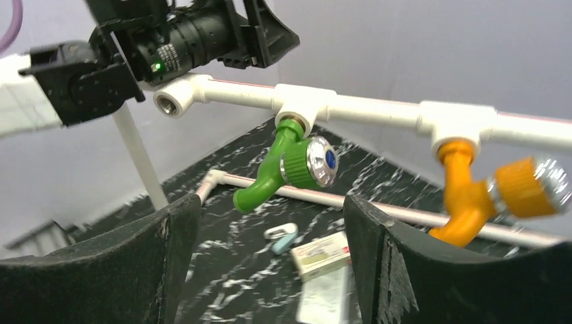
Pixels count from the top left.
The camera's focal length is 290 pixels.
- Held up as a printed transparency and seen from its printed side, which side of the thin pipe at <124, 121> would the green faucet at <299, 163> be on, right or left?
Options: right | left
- right
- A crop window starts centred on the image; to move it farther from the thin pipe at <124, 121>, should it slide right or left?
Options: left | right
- right
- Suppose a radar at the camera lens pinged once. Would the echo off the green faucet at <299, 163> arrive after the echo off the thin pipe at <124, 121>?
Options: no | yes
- no
